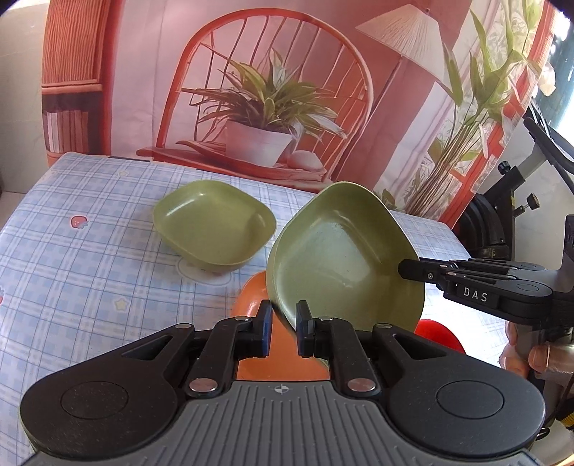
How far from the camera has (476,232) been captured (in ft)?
2.593

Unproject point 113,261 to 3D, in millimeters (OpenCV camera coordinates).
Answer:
(-198, 23, 270)

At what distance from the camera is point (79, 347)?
189 mm

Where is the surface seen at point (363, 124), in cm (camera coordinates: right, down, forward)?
(18.2, -26.2, 53.8)

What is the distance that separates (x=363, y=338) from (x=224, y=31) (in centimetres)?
50.6

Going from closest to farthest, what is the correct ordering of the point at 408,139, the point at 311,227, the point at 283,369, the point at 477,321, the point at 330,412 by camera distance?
1. the point at 330,412
2. the point at 311,227
3. the point at 283,369
4. the point at 477,321
5. the point at 408,139

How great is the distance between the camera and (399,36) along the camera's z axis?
37.9 cm

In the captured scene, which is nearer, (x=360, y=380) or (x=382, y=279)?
(x=360, y=380)

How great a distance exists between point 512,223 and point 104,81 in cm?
118.9

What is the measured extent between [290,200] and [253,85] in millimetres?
237

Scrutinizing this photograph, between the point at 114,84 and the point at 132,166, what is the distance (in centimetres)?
18.8

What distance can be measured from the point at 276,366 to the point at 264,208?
21.8 centimetres

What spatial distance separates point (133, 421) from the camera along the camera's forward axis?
4.1 cm

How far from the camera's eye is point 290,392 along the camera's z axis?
0.187 ft

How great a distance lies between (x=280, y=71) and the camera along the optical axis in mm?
433

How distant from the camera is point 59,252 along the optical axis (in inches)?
9.62

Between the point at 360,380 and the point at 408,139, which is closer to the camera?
the point at 360,380

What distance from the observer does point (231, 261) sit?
0.329m

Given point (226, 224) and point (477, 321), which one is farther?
point (477, 321)

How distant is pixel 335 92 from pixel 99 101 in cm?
48.7

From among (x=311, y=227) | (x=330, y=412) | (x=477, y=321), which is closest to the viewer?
(x=330, y=412)

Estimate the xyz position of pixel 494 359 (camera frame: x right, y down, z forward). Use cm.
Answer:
(38.5, 21.3, 33.6)

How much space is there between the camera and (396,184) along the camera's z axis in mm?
678
